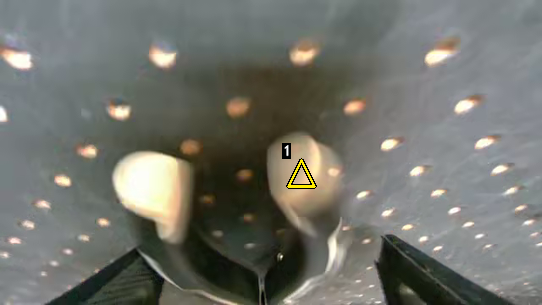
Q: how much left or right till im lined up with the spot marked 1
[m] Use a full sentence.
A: The lateral offset of the spot marked 1 from the gripper fingertips is 0.009 m to the right.
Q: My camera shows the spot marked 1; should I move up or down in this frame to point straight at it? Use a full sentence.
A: For pointing at the spot marked 1, the required shift in the wrist image is up.
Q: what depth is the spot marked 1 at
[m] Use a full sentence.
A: From the viewpoint of this photo, the spot marked 1 is 0.070 m away.
